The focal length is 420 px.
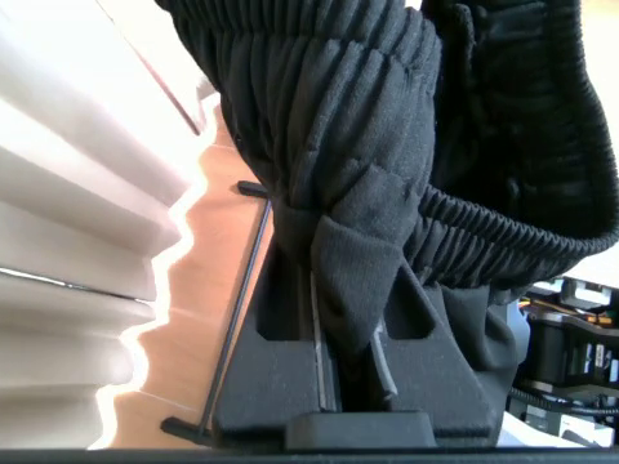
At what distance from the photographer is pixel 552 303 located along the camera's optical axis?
96.9 centimetres

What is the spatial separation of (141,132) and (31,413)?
70.8 cm

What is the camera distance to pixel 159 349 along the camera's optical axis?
51.66 inches

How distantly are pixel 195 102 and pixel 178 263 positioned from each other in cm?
53.1

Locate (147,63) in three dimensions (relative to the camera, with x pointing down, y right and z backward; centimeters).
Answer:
(-40.5, -39.0, -98.6)

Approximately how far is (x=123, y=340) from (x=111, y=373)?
0.343 feet

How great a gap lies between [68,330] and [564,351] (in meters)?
1.139

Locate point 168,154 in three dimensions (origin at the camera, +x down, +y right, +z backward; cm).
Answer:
(-22.0, -40.1, -116.7)

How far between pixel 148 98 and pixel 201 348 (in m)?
0.752

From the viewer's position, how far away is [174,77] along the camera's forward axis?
3.601 ft

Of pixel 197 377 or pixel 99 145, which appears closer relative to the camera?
pixel 99 145

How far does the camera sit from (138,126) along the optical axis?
1021 millimetres

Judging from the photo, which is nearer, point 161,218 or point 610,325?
point 610,325

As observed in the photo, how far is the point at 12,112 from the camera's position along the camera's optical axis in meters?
0.708

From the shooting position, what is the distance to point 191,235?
1420mm

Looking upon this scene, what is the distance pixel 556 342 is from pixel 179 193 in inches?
42.06

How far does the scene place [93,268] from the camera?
1.002 metres

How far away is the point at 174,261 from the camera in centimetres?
137.1

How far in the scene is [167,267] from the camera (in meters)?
1.324

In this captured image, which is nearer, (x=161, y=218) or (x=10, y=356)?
(x=10, y=356)

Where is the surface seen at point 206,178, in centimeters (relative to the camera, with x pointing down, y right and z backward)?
(-18.2, -35.2, -141.7)
